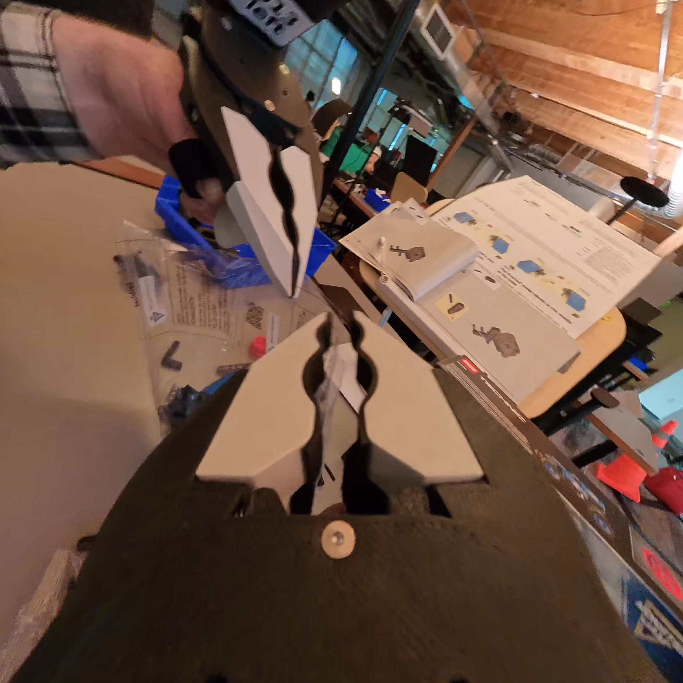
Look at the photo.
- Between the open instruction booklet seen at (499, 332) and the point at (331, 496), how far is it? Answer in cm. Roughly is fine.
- 30 cm
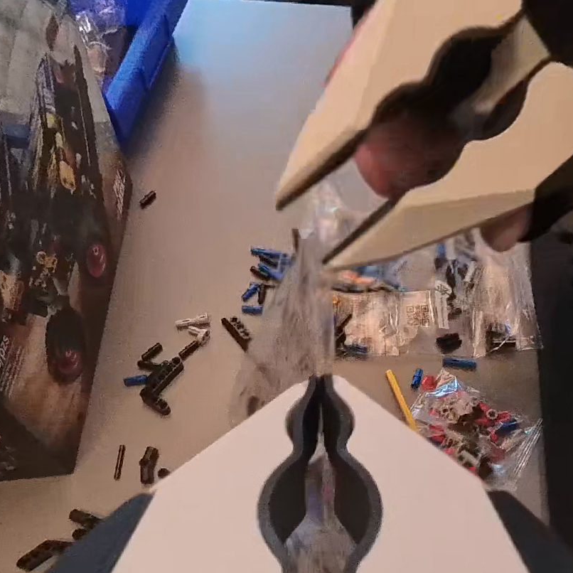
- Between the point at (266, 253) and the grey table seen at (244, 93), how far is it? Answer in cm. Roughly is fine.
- 20 cm
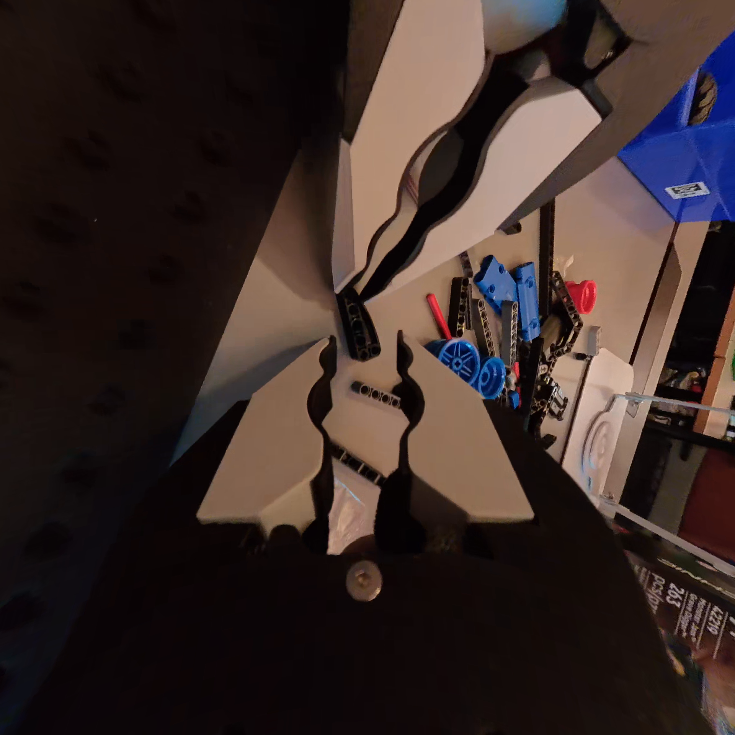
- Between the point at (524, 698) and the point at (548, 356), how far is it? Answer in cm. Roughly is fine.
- 27 cm
